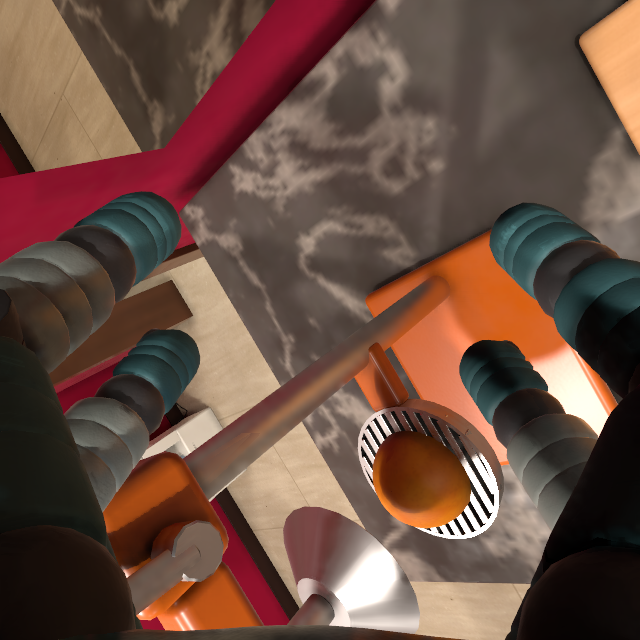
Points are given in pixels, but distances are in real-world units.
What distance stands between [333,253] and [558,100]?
0.26 meters

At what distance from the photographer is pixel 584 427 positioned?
10.9 cm

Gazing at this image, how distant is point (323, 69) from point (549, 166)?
230 mm

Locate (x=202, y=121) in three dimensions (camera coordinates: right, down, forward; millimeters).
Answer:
(-121, -204, 539)

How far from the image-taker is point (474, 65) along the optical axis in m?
0.42

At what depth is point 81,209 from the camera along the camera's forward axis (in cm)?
58.0

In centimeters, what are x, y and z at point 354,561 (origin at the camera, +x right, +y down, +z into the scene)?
(1.9, 13.4, 29.2)

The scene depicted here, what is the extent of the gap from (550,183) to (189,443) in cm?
225.5

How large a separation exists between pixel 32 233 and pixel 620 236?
56.8 centimetres

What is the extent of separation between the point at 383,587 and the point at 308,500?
2191 millimetres

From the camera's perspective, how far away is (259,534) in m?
2.76

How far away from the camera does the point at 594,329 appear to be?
0.274 feet

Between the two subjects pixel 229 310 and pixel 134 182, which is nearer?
pixel 134 182

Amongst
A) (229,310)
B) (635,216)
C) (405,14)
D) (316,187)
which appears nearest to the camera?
(635,216)

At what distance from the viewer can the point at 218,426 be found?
8.355ft

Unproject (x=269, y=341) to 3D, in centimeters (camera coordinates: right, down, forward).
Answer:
(-6.8, 2.9, 70.3)

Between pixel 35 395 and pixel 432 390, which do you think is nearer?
pixel 35 395

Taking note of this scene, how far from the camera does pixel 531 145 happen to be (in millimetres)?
418

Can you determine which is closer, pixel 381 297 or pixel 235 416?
pixel 381 297

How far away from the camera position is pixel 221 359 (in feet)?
7.72

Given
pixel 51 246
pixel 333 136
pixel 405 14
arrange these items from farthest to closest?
pixel 333 136, pixel 405 14, pixel 51 246

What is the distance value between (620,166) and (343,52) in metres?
0.26

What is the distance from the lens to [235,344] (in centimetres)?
224.9
